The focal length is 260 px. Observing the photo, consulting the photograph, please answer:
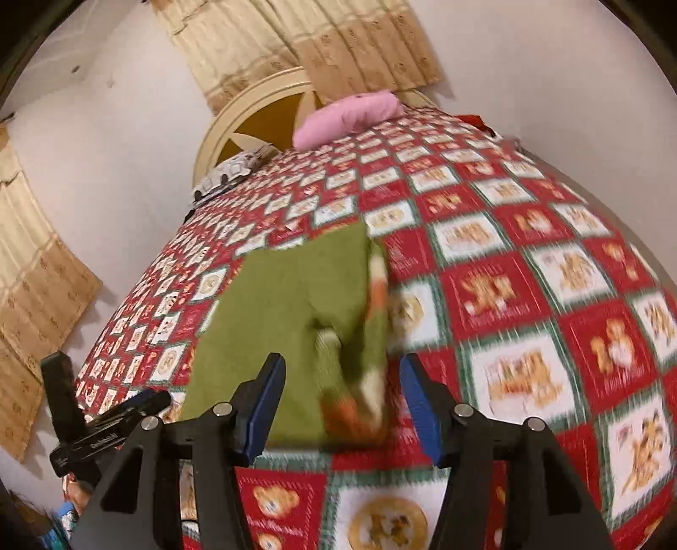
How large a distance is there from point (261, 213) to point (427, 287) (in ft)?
1.84

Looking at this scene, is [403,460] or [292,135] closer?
[403,460]

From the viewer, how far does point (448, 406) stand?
7.7cm

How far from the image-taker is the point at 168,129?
1421 mm

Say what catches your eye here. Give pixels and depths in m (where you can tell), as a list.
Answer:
- cream headboard (257, 114): 1.374 m
- sweater (287, 321)

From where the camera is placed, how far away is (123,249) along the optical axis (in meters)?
1.52

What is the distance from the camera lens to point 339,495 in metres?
0.14

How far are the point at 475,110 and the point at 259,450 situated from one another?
6.469 ft

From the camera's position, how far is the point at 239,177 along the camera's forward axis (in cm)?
132.4

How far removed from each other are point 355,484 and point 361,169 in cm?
64.3

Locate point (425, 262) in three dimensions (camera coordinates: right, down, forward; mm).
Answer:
(96, -31, 281)

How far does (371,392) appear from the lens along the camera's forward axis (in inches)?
6.79

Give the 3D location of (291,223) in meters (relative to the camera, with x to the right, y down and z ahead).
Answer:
(-0.100, -0.139, 0.520)

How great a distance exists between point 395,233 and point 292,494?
0.32 meters

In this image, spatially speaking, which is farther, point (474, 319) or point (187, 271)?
point (187, 271)

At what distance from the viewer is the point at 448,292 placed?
238 mm

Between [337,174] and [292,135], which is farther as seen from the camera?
[292,135]

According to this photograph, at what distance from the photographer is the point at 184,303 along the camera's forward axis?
498mm
